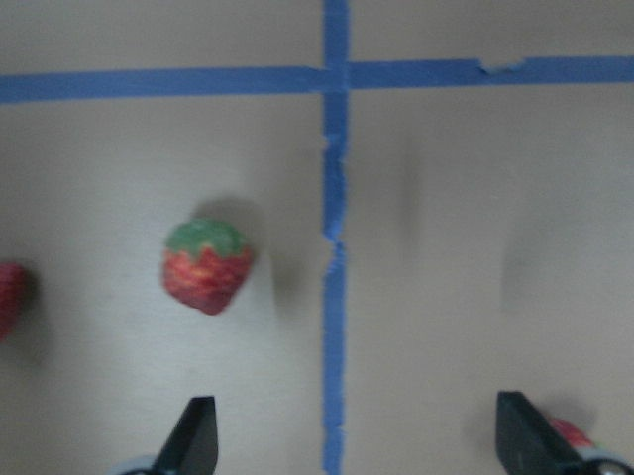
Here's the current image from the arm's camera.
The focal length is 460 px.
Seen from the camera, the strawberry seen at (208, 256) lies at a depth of 15.6 cm.
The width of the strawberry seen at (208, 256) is 3.1 cm.
